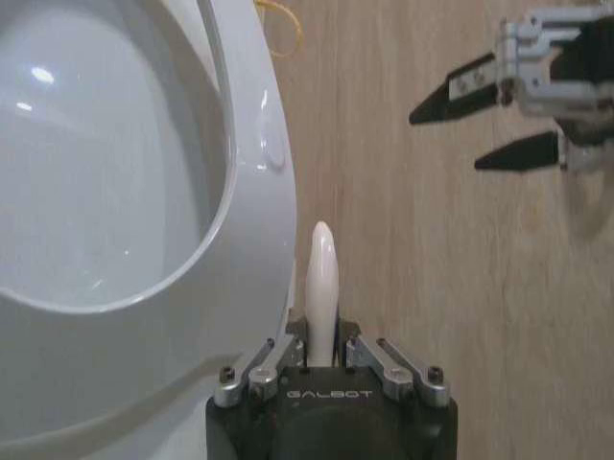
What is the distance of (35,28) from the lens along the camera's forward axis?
256mm

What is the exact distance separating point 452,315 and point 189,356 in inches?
16.05

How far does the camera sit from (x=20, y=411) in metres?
0.181

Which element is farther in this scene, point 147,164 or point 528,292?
point 528,292

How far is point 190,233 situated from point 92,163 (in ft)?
0.316

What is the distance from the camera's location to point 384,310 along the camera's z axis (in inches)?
22.30

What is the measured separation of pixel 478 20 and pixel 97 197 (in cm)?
60.7

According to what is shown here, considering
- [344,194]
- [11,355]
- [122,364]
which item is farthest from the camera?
[344,194]

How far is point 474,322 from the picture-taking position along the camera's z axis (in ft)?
1.565

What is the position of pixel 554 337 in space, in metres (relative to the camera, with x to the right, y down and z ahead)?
(0.332, 0.108, 0.417)

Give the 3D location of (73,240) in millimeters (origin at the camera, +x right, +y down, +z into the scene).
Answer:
(-197, 5, 254)

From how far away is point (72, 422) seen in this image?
0.676ft

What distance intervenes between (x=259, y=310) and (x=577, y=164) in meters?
0.272

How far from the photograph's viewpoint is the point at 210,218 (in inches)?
12.94

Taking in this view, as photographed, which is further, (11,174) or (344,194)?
(344,194)

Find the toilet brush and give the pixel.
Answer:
(323,278)

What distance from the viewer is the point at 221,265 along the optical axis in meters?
0.255

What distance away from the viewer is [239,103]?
0.289 metres
